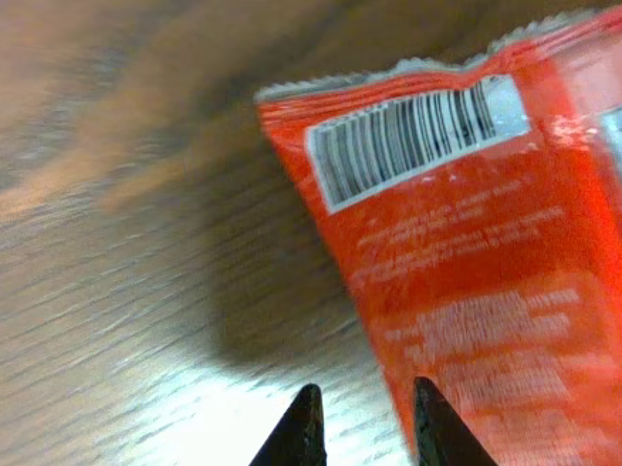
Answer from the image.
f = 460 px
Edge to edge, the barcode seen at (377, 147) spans 18 mm.
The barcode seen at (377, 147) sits 116 mm from the camera.
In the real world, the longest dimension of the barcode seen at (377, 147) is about 54 mm.
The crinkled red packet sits 116 mm from the camera.
